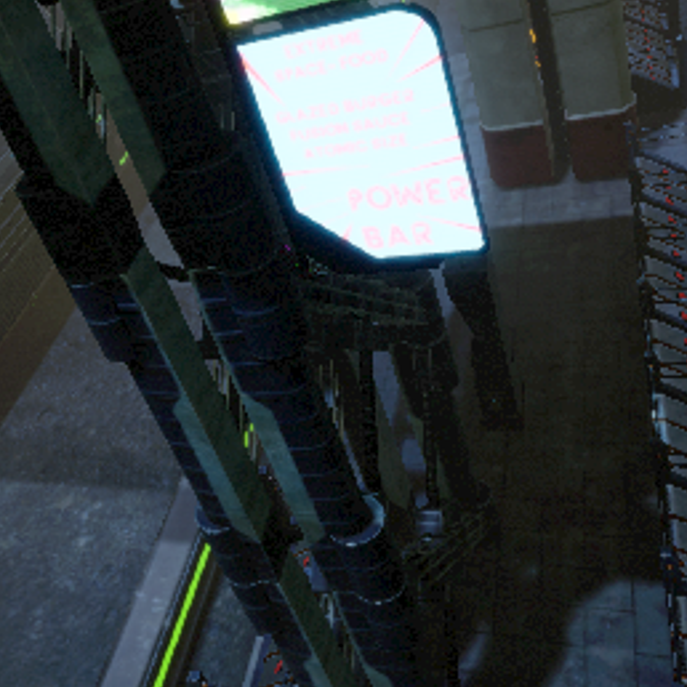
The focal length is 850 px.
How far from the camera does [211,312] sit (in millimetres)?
4857

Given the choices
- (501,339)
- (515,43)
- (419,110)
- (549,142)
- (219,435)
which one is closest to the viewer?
(419,110)

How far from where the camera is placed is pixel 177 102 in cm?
394

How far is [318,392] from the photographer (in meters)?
5.37

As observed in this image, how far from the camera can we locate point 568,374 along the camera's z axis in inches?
467

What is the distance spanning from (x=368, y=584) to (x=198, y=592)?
19.6ft

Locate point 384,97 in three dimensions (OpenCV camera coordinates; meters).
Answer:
(0.17, -1.11, 3.83)

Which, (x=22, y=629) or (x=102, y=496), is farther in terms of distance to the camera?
(x=102, y=496)

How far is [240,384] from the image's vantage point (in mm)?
5239

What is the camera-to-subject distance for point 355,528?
6089 millimetres

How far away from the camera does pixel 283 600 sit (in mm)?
6894

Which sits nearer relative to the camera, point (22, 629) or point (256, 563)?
point (256, 563)

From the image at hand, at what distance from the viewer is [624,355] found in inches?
468

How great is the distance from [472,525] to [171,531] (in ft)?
14.6

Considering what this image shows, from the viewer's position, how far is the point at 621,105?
13.7 metres

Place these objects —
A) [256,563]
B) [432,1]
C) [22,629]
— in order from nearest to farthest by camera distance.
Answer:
[256,563] → [22,629] → [432,1]

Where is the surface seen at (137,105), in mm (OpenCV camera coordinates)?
(-1004, -1167, 3951)

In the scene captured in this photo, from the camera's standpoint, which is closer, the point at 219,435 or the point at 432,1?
the point at 219,435

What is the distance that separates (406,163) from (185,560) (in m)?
8.59

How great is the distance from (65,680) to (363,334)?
305 inches

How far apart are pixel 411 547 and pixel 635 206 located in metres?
7.04

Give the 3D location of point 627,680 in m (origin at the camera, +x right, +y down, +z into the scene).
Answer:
(2.42, 2.97, 9.01)

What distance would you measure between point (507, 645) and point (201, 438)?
502 cm
